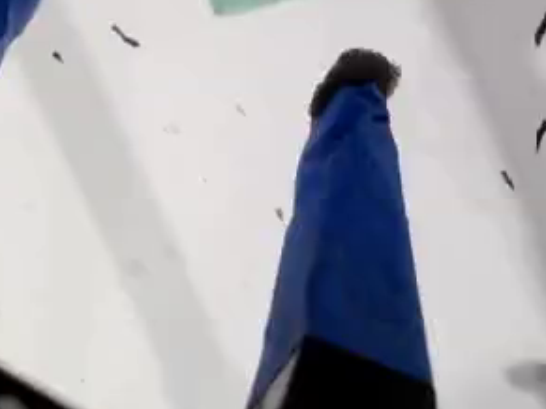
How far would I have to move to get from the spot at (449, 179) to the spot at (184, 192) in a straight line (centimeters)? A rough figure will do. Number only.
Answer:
8
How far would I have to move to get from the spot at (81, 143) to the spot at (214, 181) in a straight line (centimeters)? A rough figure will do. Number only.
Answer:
5
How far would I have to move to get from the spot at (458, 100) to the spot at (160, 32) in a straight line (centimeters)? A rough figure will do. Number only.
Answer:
8
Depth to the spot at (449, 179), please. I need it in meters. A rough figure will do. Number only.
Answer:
0.23
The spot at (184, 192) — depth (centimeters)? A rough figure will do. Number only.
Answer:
27
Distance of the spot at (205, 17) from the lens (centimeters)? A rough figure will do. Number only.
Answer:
24
